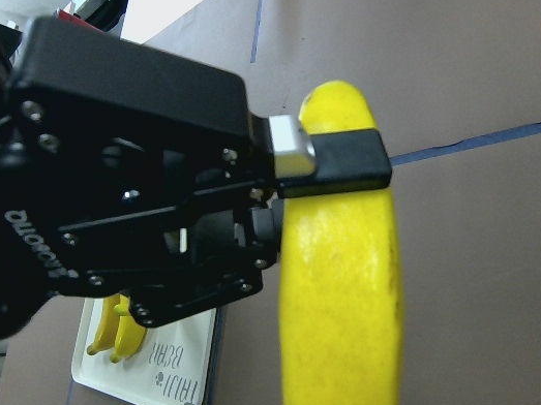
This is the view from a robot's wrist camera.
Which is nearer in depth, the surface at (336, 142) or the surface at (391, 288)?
surface at (391, 288)
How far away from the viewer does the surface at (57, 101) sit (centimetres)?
12.1
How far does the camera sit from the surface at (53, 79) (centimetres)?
11.9
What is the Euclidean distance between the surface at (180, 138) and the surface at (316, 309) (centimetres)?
6.2
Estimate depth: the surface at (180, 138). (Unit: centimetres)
13.4
